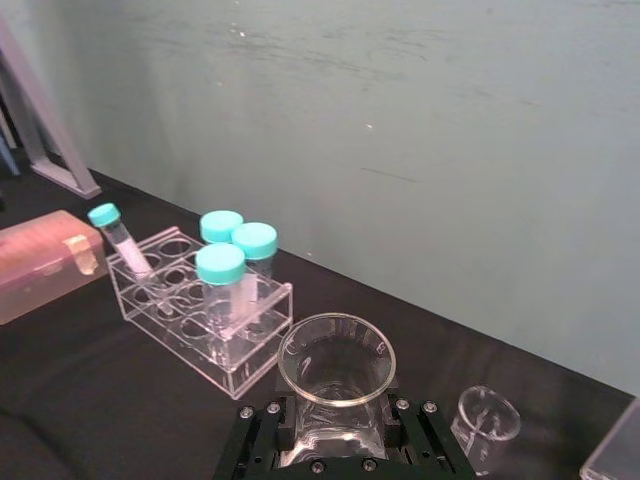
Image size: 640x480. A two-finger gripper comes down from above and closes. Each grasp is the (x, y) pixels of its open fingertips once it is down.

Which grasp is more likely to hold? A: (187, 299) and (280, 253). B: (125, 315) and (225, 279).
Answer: A

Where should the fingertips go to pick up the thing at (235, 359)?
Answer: [[187, 288], [278, 253]]

